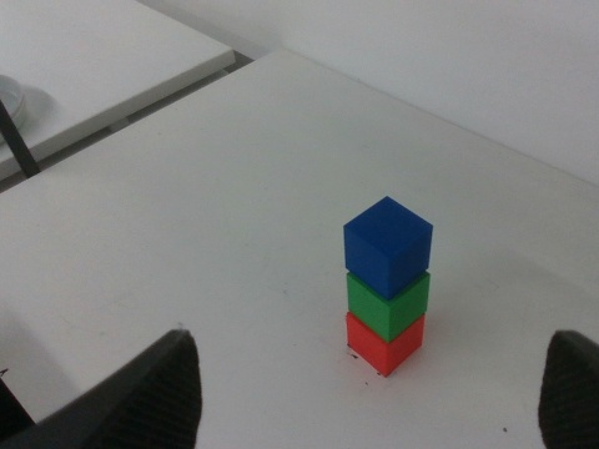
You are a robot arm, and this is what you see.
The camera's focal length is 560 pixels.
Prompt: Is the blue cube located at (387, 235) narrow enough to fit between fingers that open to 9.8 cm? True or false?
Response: true

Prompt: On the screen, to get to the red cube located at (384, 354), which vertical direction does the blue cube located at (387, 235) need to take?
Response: down

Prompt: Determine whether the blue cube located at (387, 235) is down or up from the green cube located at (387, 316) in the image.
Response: up

